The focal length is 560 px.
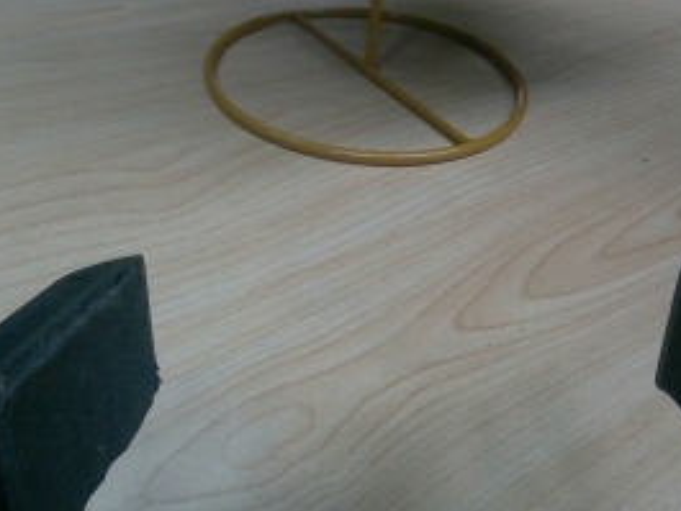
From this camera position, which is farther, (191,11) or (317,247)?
(191,11)

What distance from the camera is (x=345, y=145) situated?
0.238 meters

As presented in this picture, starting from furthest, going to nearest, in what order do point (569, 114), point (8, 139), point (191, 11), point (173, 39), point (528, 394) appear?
point (191, 11), point (173, 39), point (569, 114), point (8, 139), point (528, 394)

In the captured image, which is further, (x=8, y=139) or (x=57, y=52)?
(x=57, y=52)

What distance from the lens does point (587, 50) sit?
0.333m

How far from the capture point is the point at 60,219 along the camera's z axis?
0.193 meters

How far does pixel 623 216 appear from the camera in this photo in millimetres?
216

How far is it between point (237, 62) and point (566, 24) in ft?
0.720

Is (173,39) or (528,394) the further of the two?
(173,39)

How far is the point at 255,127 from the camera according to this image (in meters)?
0.239

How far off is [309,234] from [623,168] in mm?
145

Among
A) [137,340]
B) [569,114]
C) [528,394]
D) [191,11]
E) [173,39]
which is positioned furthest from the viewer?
[191,11]

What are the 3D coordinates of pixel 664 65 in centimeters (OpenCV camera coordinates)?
(19.3, -11.3, 32.8)

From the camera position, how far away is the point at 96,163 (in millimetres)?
218

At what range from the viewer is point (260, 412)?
0.145 m

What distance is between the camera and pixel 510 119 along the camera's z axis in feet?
0.851

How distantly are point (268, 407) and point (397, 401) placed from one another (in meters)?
0.034

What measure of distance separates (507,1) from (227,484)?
0.370 meters

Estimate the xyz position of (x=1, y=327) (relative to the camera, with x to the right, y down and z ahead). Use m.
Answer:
(-0.042, 0.009, 0.069)

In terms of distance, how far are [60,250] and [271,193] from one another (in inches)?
2.91

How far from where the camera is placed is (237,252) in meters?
0.187

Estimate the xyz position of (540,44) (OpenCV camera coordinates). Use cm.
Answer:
(12.1, -12.7, 33.4)

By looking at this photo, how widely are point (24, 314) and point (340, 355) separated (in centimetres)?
9.8
